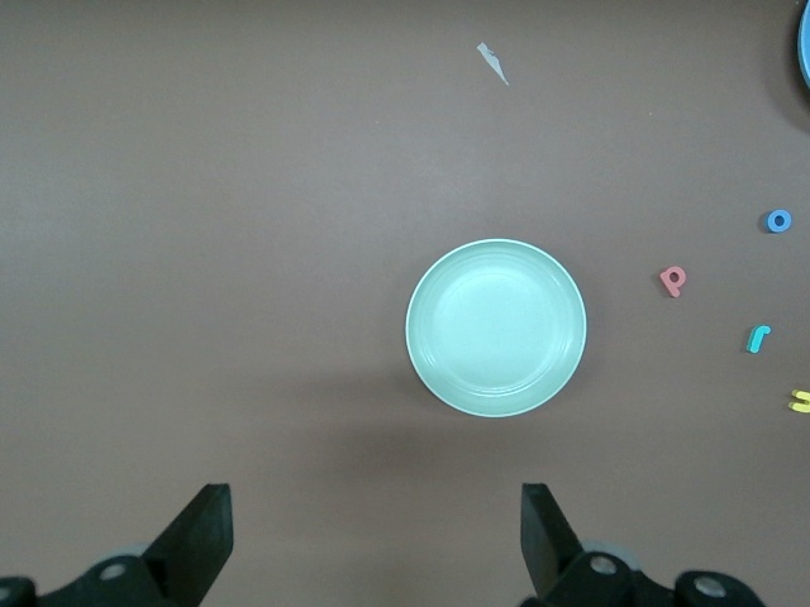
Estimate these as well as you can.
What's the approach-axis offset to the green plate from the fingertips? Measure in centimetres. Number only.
39.4
